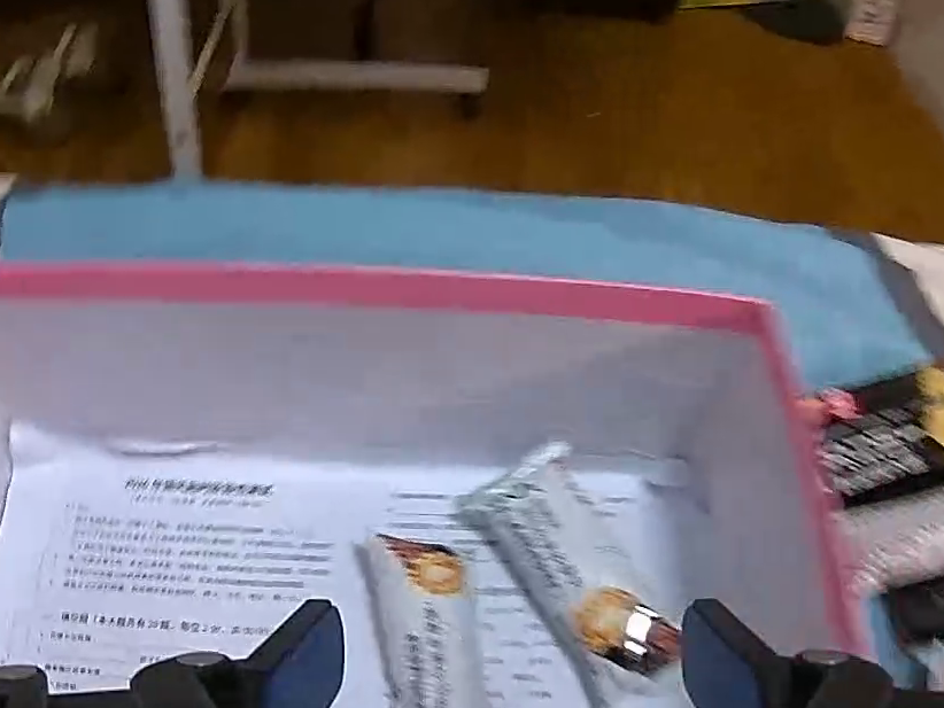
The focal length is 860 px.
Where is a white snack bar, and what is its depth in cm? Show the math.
Location: (534, 513)
Edges: (508, 473), (651, 684)
Size in the image = sqrt((651 - 508)^2 + (684 - 473)^2) = 255 px
Real size: about 9.3 cm
Distance = focal length * real size / size in the image = 860 * 9.3 / 255 = 31.4 cm
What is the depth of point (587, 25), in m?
1.379
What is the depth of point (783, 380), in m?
0.250
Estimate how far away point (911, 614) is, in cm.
31.7
